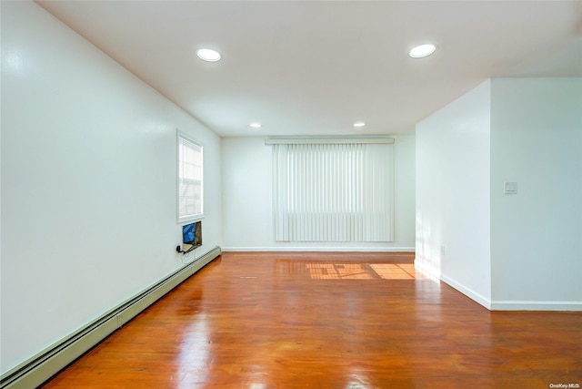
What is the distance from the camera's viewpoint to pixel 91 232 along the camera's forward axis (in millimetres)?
1890

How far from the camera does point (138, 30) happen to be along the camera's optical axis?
1.75 m

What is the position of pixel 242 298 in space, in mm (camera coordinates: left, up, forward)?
(562, -1197, 2844)

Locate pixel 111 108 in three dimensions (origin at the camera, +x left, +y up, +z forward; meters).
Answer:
(1.54, 0.73, 2.11)

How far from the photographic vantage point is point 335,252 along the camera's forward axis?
505cm

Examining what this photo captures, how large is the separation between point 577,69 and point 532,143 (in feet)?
2.40

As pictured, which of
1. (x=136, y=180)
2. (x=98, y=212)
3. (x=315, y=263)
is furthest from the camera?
(x=315, y=263)

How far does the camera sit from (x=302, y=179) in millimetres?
5094

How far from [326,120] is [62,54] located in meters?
3.14

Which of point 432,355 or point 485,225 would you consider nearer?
point 432,355

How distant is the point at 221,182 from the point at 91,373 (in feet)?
12.6

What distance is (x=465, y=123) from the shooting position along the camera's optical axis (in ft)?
9.49

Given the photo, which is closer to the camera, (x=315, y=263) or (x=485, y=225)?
(x=485, y=225)

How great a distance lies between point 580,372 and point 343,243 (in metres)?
3.59

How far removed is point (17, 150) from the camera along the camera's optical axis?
54.8 inches

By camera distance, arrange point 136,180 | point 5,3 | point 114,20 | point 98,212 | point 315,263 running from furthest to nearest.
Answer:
point 315,263 > point 136,180 > point 98,212 > point 114,20 > point 5,3

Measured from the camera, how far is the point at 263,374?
1615 millimetres

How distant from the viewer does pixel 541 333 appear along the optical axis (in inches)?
81.8

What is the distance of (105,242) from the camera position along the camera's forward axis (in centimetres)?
203

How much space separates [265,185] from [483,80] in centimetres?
377

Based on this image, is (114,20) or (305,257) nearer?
(114,20)

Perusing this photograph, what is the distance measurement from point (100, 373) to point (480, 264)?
11.4ft

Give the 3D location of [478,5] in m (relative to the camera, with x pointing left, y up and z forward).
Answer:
(-1.16, 1.16, 1.52)
